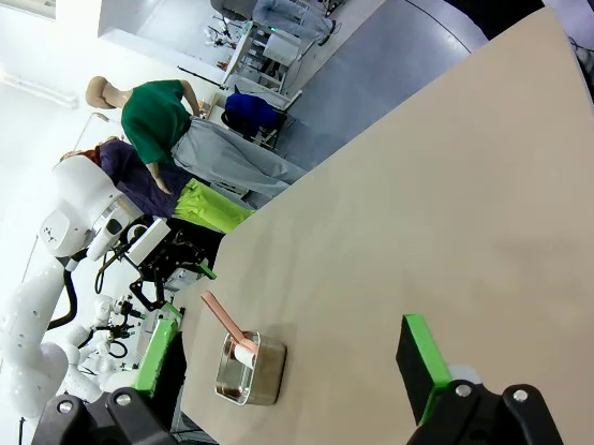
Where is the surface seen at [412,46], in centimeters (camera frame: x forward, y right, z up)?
(217.8, 71.6, 109.5)

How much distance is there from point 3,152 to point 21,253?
1.304 meters

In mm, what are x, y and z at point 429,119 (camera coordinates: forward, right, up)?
(496, 180, 140)

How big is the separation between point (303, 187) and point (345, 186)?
17.3cm

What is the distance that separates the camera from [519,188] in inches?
12.86

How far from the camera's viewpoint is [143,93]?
1.652m

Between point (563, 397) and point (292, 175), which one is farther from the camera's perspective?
point (292, 175)

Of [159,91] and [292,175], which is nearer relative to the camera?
[159,91]

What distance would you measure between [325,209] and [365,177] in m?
0.109

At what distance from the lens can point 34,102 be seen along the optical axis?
159.85 inches

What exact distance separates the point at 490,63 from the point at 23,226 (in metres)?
5.051

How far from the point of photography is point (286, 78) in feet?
14.518

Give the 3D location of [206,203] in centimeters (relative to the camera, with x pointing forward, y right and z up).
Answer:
(213.2, -50.6, 10.8)

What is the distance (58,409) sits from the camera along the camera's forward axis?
85 millimetres

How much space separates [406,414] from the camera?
34.7cm

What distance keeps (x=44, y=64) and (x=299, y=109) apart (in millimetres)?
3205

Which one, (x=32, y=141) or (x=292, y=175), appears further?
(x=32, y=141)

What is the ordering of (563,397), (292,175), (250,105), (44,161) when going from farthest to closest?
(44,161), (250,105), (292,175), (563,397)

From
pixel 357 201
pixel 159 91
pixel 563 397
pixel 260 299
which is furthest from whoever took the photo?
pixel 159 91

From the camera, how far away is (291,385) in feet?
1.847

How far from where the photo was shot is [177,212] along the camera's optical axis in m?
2.136

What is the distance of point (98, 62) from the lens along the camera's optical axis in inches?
150.31

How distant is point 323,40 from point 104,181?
3848mm
